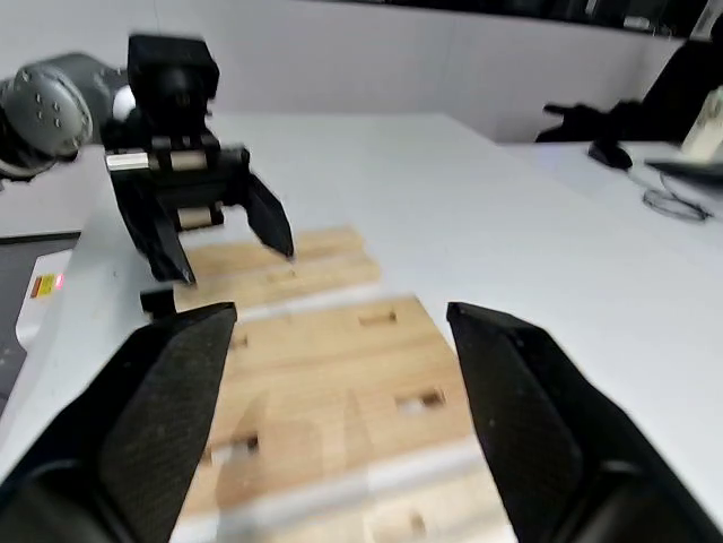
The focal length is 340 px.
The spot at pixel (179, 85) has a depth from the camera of 21.6 centimeters.
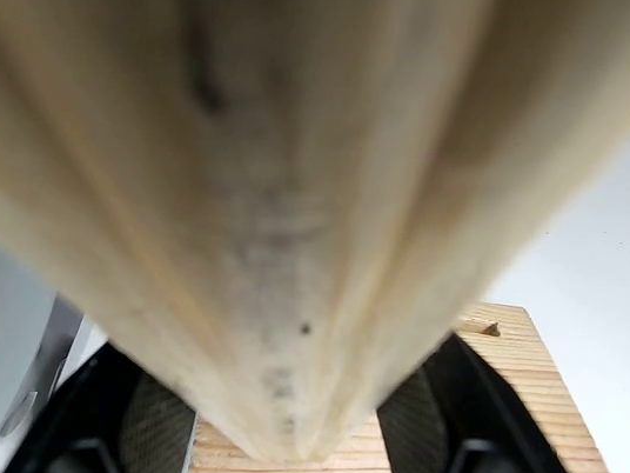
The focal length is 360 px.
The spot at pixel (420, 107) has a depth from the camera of 5.4 centimeters.
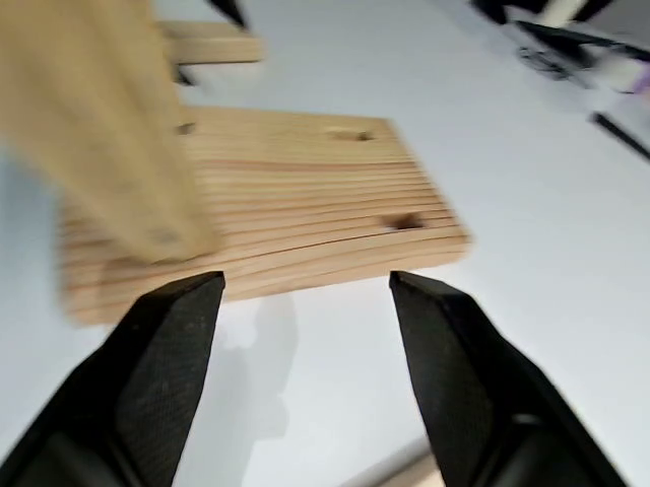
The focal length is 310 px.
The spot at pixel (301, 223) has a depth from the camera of 17.5 centimeters.
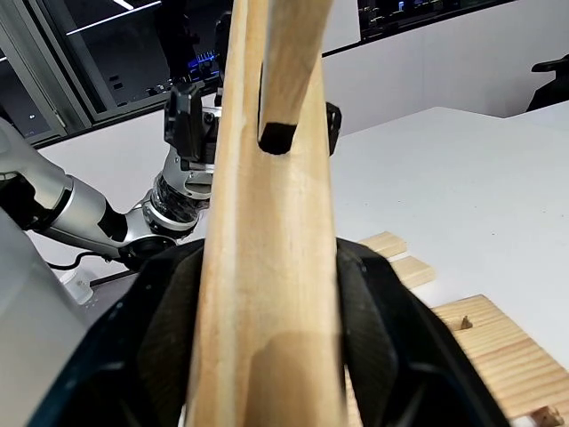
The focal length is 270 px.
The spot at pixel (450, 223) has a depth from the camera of 39.9 centimeters.
